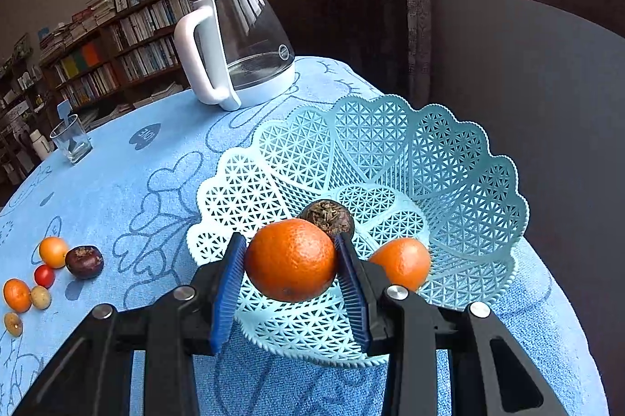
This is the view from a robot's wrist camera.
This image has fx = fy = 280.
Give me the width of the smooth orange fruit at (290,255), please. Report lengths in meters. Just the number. 0.037
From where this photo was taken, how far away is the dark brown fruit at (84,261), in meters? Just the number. 0.206
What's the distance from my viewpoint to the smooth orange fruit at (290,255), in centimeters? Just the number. 10.3
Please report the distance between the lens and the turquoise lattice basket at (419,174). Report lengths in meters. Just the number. 0.216
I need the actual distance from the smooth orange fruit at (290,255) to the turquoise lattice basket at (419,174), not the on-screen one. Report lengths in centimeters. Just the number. 15.9
